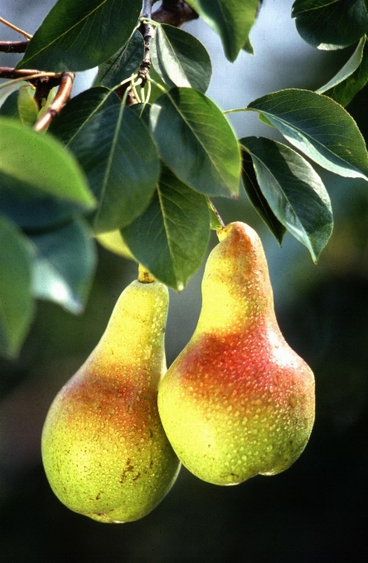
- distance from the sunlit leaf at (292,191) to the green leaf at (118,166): 102 millimetres
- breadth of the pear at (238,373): 67 millimetres
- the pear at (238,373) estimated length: 118 millimetres
